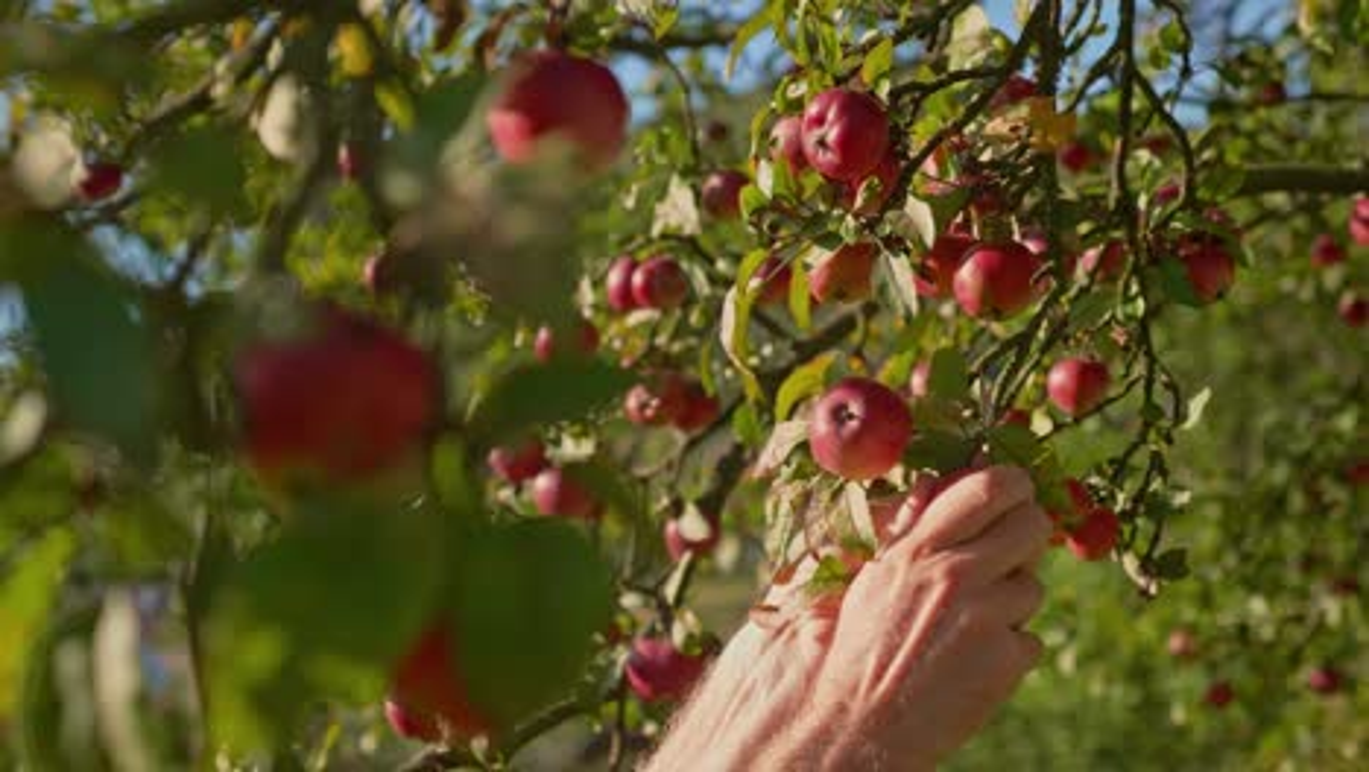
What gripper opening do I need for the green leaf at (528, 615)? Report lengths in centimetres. 5.3
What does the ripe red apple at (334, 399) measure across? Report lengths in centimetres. 6.5
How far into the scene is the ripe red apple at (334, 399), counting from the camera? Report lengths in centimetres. 85.0
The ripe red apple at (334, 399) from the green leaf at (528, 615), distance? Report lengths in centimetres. 10.3
